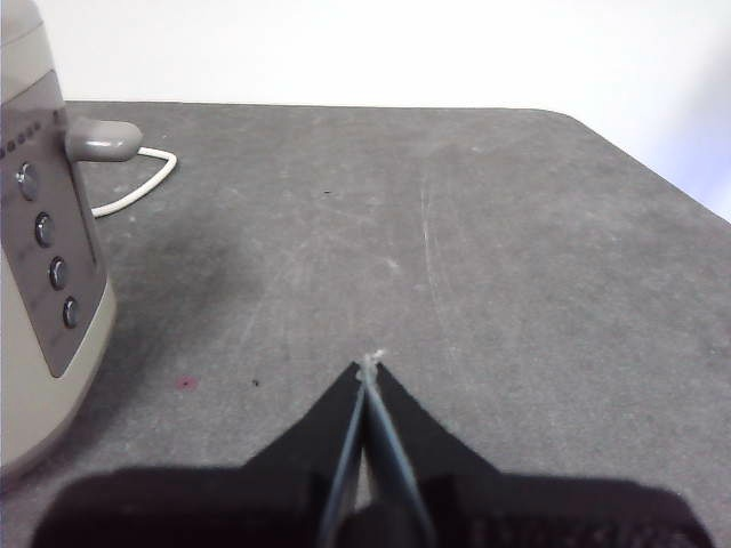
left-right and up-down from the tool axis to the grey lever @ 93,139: 12.0 cm to the left / 4.5 cm up.
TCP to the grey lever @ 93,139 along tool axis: 11.2 cm.
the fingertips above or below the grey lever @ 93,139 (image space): Below.
